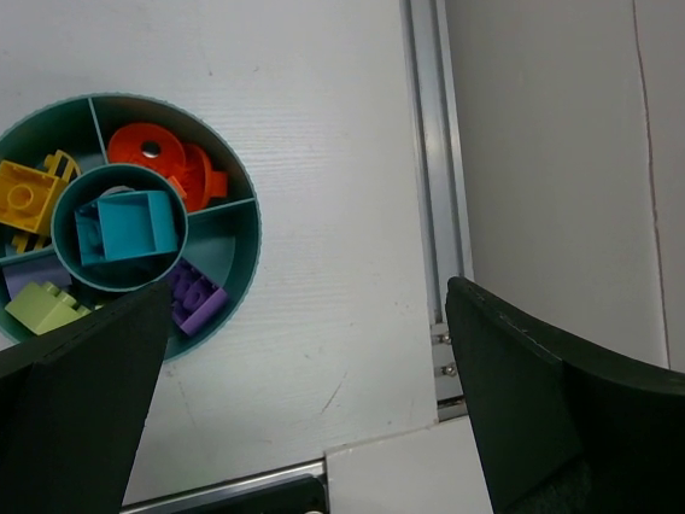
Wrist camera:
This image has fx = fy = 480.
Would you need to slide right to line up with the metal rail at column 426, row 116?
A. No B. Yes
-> B
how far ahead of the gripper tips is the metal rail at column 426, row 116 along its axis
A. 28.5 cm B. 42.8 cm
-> A
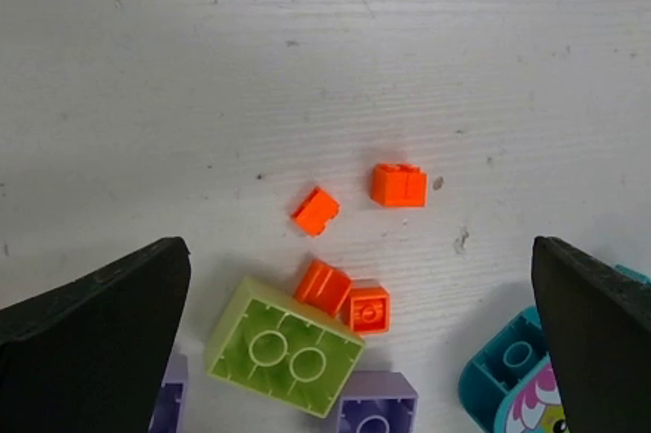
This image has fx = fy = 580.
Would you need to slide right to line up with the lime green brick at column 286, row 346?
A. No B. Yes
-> A
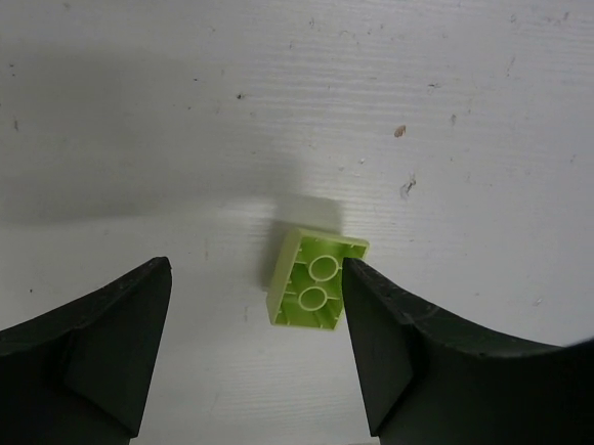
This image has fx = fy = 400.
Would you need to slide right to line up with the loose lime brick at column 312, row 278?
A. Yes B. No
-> A
